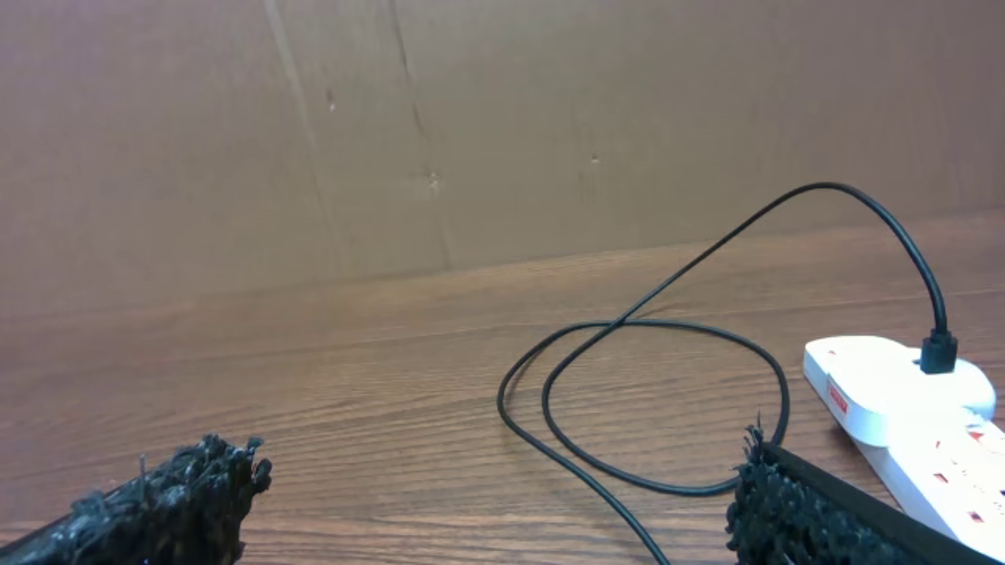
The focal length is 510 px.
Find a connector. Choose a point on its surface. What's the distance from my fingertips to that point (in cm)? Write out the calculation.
Where the fingertips would meet: at (497, 467), depth: about 9.5 cm
Connector: at (939, 344), depth: about 26.4 cm
Forward = object depth - fingertip depth = 26.4 - 9.5 = 16.9 cm
Right of the fingertips: about 23.1 cm
Down from the fingertips: about -0.1 cm
Distance = sqrt(forward^2 + right^2 + down^2) = sqrt(16.9^2 + 23.1^2 + (-0.1)^2) = 28.6 cm
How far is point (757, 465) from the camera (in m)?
0.09
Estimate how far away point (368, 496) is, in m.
0.34
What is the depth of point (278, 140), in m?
0.60
